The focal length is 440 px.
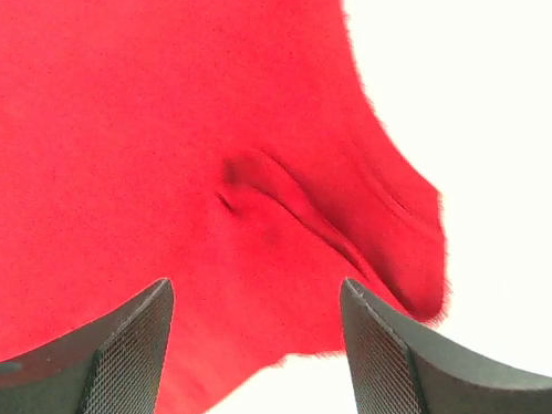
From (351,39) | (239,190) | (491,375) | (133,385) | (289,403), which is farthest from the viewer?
(289,403)

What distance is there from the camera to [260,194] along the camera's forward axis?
0.849 feet

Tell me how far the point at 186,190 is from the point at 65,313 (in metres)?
0.137

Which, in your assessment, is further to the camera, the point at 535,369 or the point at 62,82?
the point at 62,82

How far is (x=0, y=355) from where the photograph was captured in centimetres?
32.9

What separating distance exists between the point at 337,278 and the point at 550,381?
19.0cm

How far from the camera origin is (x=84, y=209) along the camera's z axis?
288 millimetres

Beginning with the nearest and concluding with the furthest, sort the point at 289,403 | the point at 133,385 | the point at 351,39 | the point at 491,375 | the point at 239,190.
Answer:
the point at 491,375
the point at 133,385
the point at 351,39
the point at 239,190
the point at 289,403

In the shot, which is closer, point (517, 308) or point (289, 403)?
point (517, 308)

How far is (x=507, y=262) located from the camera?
23.8 centimetres

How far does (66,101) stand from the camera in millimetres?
277

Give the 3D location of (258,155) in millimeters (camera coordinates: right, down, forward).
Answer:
(-11, -30, 255)

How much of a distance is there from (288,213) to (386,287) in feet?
0.235

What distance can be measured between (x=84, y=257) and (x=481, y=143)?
0.257m

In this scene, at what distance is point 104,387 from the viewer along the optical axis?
0.274ft

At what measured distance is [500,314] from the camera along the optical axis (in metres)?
0.243

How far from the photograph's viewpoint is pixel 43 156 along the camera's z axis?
28.8 cm

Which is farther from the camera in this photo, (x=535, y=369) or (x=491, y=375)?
(x=535, y=369)

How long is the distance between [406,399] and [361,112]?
7.09 inches

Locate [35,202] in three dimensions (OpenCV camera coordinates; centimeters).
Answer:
(-16.7, -0.4, 29.5)

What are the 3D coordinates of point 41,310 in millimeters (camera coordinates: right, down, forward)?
(-175, 77, 311)

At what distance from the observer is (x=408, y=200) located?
242mm

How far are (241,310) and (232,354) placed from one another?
0.118ft
